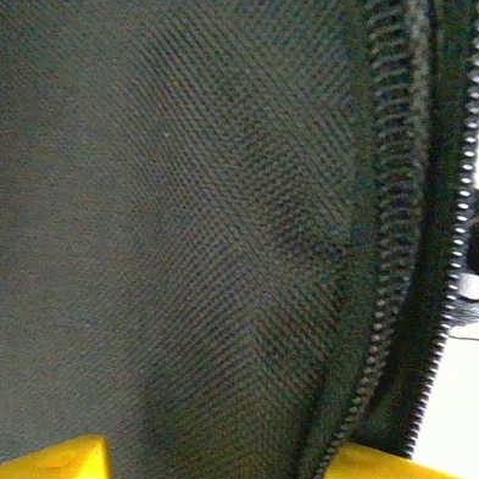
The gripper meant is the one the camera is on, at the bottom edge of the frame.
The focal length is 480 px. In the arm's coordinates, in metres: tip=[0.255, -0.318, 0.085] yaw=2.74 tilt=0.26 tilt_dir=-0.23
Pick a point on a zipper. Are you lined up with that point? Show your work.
Zipper: at (391, 34)
Spot straight below the gripper: (203, 459)
Error right in the image ≈ 0.023 m
Error up in the image ≈ 0.073 m
Image right, in the arm's axes = (cos(yaw), sin(yaw)) = (cos(2.74), sin(2.74)) = (-0.920, 0.391)
Image up, in the arm's axes = (-sin(yaw), cos(yaw)) = (-0.391, -0.920)
Move = error right × image right + error up × image up = 0.023 × (-0.920, 0.391) + 0.073 × (-0.391, -0.920) = (-0.050, -0.058) m
Target = tip + move = (0.255, -0.318) + (-0.050, -0.058) = (0.205, -0.376) m
Length of the move = √((-0.050)² + (-0.058)²) = 0.077 m
Lined up (within 0.02 m)? 0.077 ≥ 0.02, so no
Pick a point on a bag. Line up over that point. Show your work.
Bag: at (166, 221)
Spot straight below the gripper: (203, 459)
Error right in the image ≈ -0.010 m
Error up in the image ≈ 0.042 m
Image right, in the arm's axes = (cos(yaw), sin(yaw)) = (cos(2.74), sin(2.74)) = (-0.920, 0.391)
Image up, in the arm's axes = (-sin(yaw), cos(yaw)) = (-0.391, -0.920)
Move = error right × image right + error up × image up = -0.010 × (-0.920, 0.391) + 0.042 × (-0.391, -0.920) = (-0.007, -0.043) m
Target = tip + move = (0.255, -0.318) + (-0.007, -0.043) = (0.248, -0.361) m
Length of the move = √((-0.007)² + (-0.043)²) = 0.044 m
Lined up before the move (within 0.02 m)? 0.044 ≥ 0.02, so no
